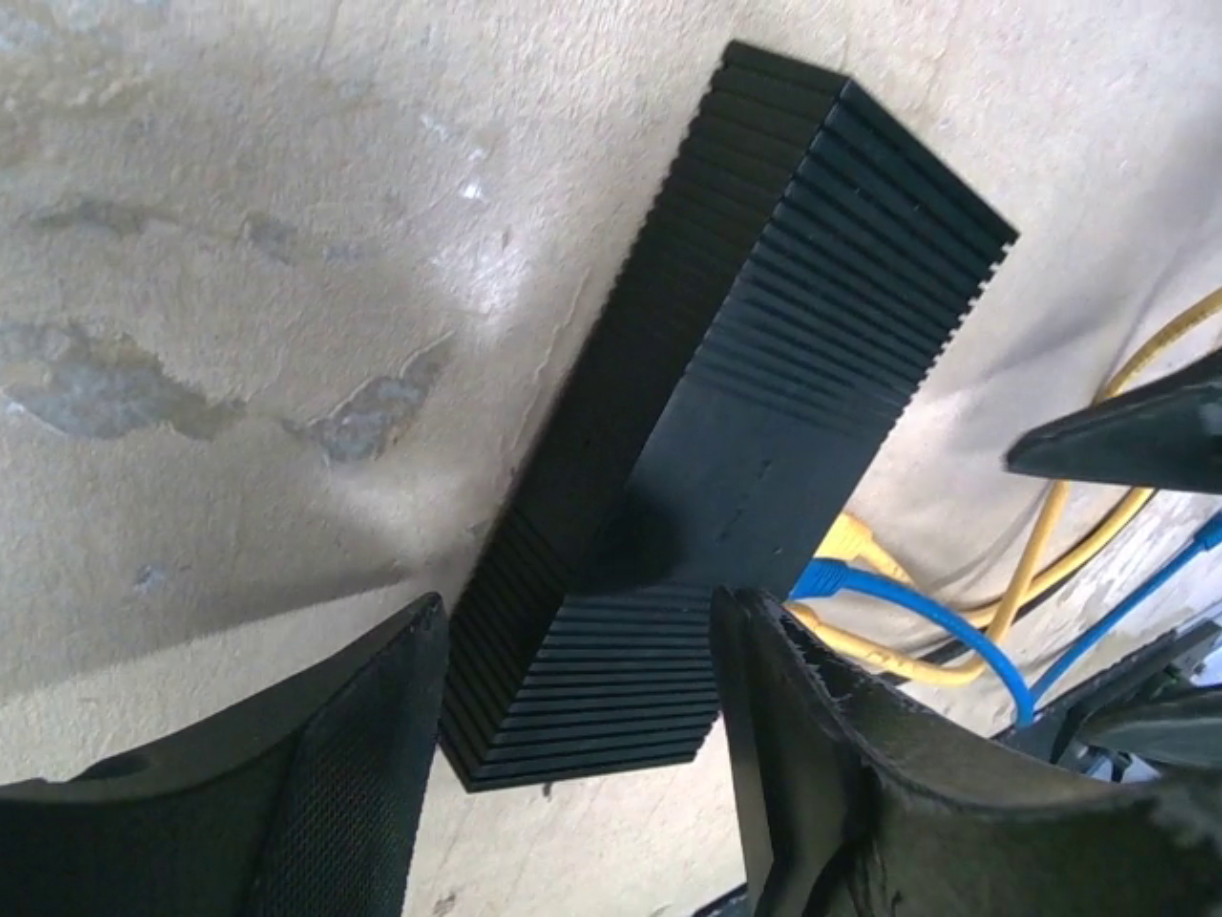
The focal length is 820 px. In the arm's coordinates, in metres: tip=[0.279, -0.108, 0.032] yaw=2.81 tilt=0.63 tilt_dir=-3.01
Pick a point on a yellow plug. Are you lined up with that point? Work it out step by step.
Yellow plug: at (865, 553)
Going straight down, the gripper lands at: (595, 600)
Error right in the image ~ 0.093 m
Error up in the image ~ -0.039 m (measured in the arm's xy plane; from this camera angle, the point appears above the landing spot)
Image right, in the arm's axes = (cos(yaw), sin(yaw)) = (cos(2.81), sin(2.81)) = (-0.946, 0.326)
Image up, in the arm's axes = (-sin(yaw), cos(yaw)) = (-0.326, -0.946)
Move = error right * image right + error up * image up = 0.093 * (-0.946, 0.326) + (-0.039) * (-0.326, -0.946) = (-0.075, 0.067) m
Goal = tip + move = (0.279, -0.108) + (-0.075, 0.067) = (0.204, -0.041) m
Distance to move = sqrt((-0.075)**2 + 0.067**2) = 0.101 m
Lined up (within 0.02 m)? 0.101 >= 0.02, so no
